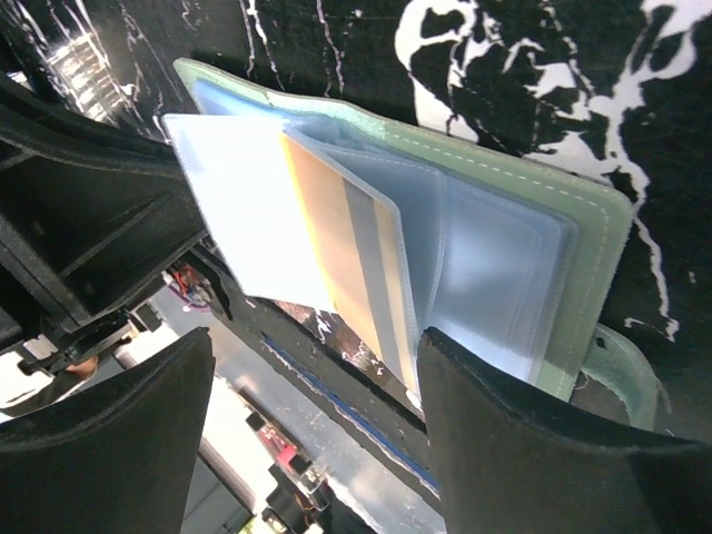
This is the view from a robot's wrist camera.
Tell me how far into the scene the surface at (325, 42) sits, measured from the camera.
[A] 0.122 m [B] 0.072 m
A
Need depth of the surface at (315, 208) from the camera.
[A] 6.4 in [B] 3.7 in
A
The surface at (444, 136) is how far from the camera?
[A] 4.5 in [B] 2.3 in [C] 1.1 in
A
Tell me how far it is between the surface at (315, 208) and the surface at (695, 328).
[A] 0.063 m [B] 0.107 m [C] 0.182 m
B
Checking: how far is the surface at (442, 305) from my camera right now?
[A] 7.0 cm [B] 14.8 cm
B
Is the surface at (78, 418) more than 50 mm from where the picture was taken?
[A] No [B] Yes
B
